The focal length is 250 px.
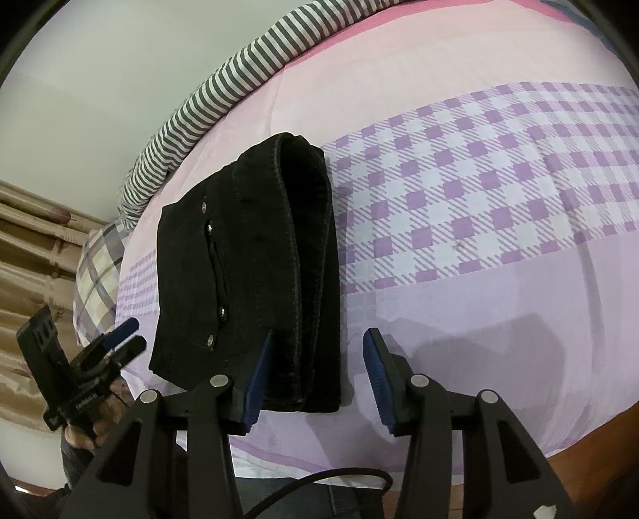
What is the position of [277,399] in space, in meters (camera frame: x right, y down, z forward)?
(-0.021, 0.069, 0.116)

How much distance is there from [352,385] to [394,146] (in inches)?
6.82

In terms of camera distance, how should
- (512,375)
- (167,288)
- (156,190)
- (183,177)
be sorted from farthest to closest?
(156,190) → (183,177) → (167,288) → (512,375)

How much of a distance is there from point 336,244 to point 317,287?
4.2 centimetres

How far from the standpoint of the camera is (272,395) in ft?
0.385

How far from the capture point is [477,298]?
112mm

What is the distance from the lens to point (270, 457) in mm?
152

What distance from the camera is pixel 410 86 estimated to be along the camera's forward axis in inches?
6.68

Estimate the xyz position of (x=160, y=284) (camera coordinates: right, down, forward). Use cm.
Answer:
(-19.4, 1.7, 25.9)

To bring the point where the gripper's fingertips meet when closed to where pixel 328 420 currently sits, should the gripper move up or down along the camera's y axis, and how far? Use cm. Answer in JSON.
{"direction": "down", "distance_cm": 6.3}

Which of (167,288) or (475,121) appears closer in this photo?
(475,121)

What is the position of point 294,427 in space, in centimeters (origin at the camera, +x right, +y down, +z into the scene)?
(-1.7, 11.4, 15.1)

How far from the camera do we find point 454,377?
0.355ft

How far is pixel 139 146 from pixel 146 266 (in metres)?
0.463

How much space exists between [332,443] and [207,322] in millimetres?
135

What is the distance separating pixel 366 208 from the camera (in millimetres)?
167

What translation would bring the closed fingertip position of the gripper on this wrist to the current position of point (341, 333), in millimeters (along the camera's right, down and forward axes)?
(14, 4, 25)

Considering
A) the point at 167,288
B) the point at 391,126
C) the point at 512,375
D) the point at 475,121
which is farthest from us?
the point at 167,288

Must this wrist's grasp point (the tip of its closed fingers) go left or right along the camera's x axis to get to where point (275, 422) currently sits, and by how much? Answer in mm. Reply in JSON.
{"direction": "left", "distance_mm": 34}

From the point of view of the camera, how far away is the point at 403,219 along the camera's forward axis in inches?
5.87

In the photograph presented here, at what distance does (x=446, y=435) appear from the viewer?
50 mm

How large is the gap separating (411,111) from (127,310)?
2.268ft

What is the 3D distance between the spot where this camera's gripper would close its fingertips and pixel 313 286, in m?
0.031

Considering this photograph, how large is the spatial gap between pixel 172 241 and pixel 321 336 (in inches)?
7.97

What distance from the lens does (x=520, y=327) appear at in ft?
0.307

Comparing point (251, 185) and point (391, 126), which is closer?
point (251, 185)

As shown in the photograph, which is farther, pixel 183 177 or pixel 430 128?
pixel 183 177
